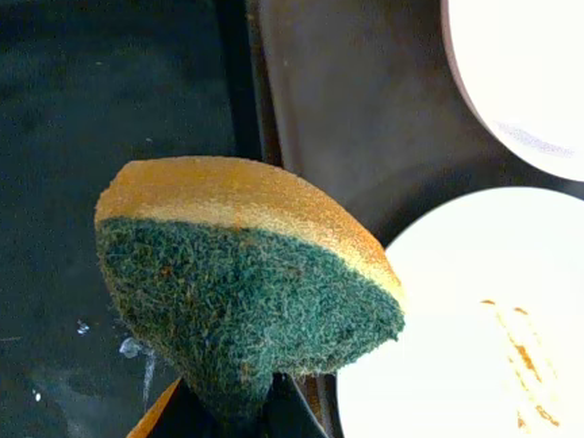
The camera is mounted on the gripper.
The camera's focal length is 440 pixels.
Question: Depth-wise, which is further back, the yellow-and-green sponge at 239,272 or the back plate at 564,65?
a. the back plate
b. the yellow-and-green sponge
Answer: a. the back plate

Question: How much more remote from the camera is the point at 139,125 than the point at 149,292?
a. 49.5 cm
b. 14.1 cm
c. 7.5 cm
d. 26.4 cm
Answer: b. 14.1 cm

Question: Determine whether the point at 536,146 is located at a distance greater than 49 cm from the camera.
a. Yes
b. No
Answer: b. No

